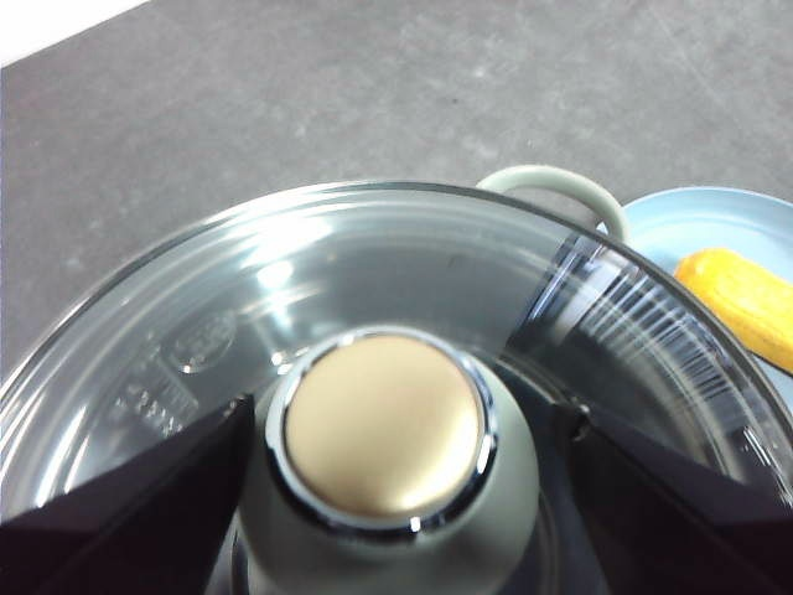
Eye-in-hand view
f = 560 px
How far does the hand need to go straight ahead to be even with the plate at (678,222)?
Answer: About 10.2 in.
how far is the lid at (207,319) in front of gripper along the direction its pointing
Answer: About 3.3 in.
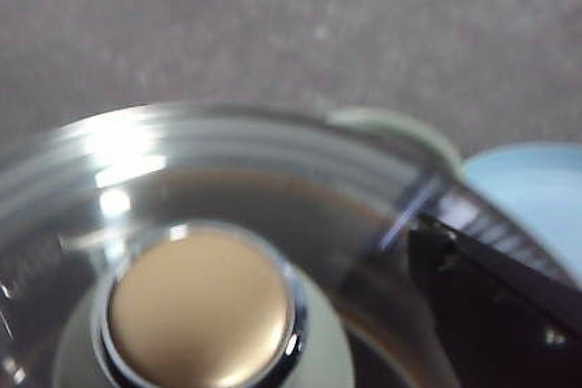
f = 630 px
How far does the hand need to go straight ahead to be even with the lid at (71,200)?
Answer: About 4.4 in.
